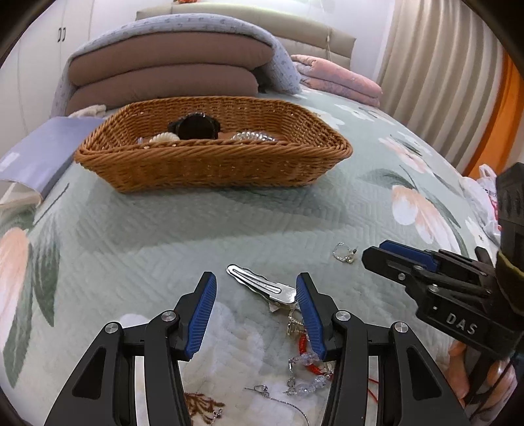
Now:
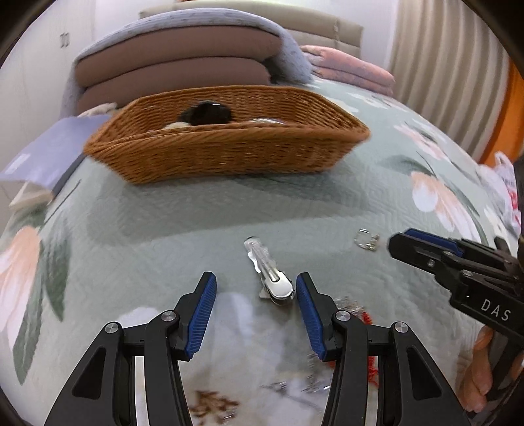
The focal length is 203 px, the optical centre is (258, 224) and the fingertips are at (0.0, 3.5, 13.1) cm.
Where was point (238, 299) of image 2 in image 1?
[222, 307]
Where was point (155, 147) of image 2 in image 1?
[145, 159]
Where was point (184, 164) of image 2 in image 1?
[172, 176]
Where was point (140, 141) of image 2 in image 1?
[131, 153]
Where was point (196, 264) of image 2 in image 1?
[184, 274]
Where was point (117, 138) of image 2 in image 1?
[108, 146]
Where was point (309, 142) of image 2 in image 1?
[293, 159]
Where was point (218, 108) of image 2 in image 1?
[207, 121]
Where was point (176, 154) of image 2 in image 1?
[164, 166]
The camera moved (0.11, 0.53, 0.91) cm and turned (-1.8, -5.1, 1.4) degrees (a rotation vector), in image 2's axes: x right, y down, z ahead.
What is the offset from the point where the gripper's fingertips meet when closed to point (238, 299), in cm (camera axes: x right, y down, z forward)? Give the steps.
In image 1: (222, 307)
Lens distortion: small
Without the rotation = (222, 307) rotated by (1.8, 5.1, -1.4) degrees = (243, 299)
Disparity in x = 243 − 238 = 5 px, too small to triangulate
Depth by eye ≈ 12.2 cm
Right of the camera ≈ -1.3 cm
Down from the camera ≈ 4.8 cm
Offset = (right, down, depth) − fingertips = (-1.3, 4.8, 12.2) − (0.0, 3.5, 13.1) = (-1.3, 1.3, -0.9) cm
Is that point where the fingertips would close? maybe
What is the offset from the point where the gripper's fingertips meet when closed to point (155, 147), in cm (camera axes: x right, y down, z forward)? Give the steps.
In image 1: (145, 159)
Lens distortion: too large to triangulate
Depth by eye ≈ 13.0 cm
Right of the camera ≈ -7.7 cm
Down from the camera ≈ -5.8 cm
Offset = (right, down, depth) − fingertips = (-7.7, -5.8, 13.0) − (0.0, 3.5, 13.1) = (-7.7, -9.3, -0.1) cm
Is that point where the fingertips would close? no
